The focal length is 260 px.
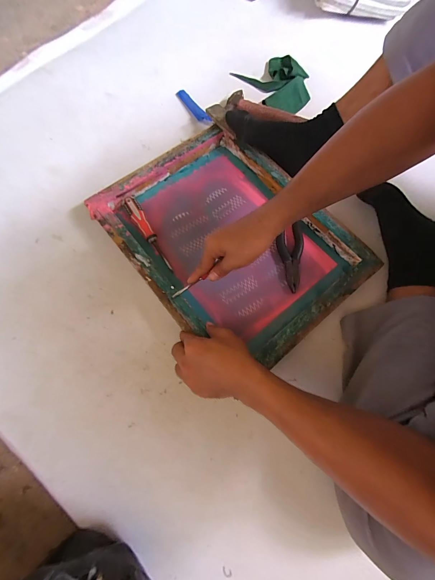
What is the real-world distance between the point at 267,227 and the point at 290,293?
17.6cm

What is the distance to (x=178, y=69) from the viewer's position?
2.176ft

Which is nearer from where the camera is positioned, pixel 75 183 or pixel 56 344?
pixel 56 344

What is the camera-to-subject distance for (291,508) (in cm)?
37.9

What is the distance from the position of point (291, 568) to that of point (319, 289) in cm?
41.5

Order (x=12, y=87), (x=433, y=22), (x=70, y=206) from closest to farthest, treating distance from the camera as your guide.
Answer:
(x=433, y=22) → (x=70, y=206) → (x=12, y=87)

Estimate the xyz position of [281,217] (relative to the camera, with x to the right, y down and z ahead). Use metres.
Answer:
(0.085, -0.096, 0.345)

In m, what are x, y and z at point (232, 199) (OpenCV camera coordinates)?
(0.031, -0.190, 0.552)

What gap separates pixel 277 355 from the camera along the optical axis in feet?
1.364

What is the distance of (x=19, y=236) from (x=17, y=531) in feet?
1.580

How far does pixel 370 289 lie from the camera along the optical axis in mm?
493

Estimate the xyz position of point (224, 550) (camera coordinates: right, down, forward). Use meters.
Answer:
(0.009, 0.361, 0.363)

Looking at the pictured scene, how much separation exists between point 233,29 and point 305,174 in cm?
69.8

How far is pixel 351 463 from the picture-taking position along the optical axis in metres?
0.261

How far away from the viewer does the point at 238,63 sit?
713mm

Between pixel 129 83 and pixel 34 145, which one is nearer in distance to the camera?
pixel 34 145

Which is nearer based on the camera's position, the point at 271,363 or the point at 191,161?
the point at 271,363

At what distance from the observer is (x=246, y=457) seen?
399 millimetres

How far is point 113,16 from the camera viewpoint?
712mm

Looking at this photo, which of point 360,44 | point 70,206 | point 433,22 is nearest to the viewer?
point 433,22

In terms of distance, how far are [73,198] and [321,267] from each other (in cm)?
51.9

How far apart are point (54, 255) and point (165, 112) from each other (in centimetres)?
42.0

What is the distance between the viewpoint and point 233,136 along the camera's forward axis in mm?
549
